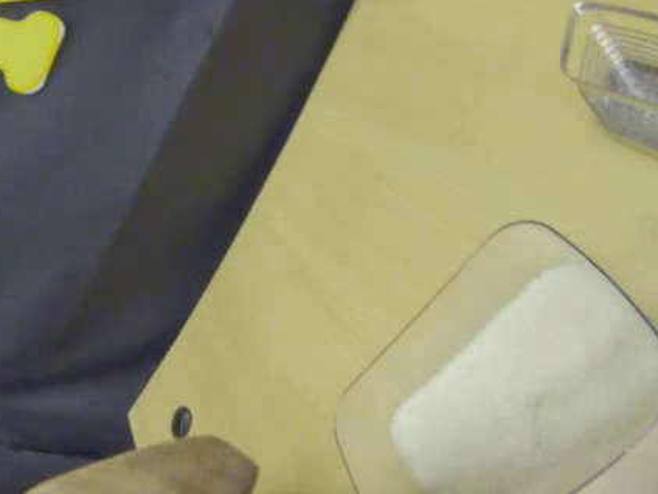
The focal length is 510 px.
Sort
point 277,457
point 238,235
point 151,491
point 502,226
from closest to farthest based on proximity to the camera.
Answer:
point 151,491 < point 502,226 < point 277,457 < point 238,235

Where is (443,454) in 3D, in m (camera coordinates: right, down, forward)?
(0.118, 0.190, 0.413)

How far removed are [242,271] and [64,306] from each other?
297 millimetres

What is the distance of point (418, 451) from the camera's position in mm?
434

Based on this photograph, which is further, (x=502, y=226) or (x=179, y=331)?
(x=179, y=331)

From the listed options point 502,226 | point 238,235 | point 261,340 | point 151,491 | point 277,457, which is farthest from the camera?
point 238,235

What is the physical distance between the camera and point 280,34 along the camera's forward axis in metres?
0.649

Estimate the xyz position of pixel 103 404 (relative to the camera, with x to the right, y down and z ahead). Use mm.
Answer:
(-433, 358, 899)

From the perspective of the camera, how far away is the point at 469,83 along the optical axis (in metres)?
0.531

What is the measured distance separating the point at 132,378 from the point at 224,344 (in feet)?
1.008

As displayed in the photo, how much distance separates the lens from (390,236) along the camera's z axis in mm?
554

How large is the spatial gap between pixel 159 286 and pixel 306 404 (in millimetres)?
378

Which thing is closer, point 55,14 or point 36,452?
point 55,14

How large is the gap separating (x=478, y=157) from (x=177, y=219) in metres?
0.456

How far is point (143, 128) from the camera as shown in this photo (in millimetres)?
630

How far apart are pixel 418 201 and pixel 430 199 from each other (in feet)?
0.053

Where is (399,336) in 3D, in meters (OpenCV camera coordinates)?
(0.074, 0.094, 0.504)

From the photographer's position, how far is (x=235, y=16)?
1.970 ft

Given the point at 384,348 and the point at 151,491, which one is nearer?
the point at 151,491

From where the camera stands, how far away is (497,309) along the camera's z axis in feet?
1.427

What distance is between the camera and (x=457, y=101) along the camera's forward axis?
0.539 m

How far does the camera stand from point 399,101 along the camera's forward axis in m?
0.597

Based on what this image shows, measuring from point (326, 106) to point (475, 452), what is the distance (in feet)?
1.679
